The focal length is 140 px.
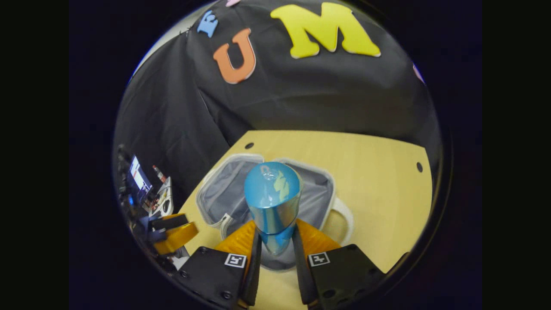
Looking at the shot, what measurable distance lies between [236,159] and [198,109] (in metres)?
0.459

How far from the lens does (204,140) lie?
0.811 meters

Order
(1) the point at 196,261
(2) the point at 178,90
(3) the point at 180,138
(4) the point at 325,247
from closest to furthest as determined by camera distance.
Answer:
(1) the point at 196,261
(4) the point at 325,247
(2) the point at 178,90
(3) the point at 180,138

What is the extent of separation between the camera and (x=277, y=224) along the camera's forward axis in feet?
0.276

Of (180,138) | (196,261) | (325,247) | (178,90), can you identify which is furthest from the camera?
(180,138)

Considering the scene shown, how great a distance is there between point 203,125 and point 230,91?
0.950 ft

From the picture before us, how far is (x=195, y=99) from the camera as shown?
24.02 inches

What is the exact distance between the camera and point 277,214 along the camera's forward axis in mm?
77

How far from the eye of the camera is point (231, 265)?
6.1 centimetres

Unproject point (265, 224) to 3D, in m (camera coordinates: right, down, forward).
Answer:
(-0.005, 0.042, 0.085)

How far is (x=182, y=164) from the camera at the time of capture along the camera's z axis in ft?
3.106

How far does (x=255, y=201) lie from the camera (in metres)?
0.075

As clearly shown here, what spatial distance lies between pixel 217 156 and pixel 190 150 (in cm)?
20.7

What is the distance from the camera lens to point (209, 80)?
0.538 meters

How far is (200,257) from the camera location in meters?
0.063

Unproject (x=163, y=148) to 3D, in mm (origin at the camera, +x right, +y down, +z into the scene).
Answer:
(-841, -171, 826)

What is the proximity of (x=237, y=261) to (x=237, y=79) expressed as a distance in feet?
2.453

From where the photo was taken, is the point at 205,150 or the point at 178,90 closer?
the point at 178,90

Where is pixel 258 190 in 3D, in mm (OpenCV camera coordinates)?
(-8, 14, 78)

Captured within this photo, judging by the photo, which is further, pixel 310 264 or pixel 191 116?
pixel 191 116

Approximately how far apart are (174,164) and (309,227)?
1.188 m

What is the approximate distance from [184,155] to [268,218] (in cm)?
104.8

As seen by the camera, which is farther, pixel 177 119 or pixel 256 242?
pixel 177 119
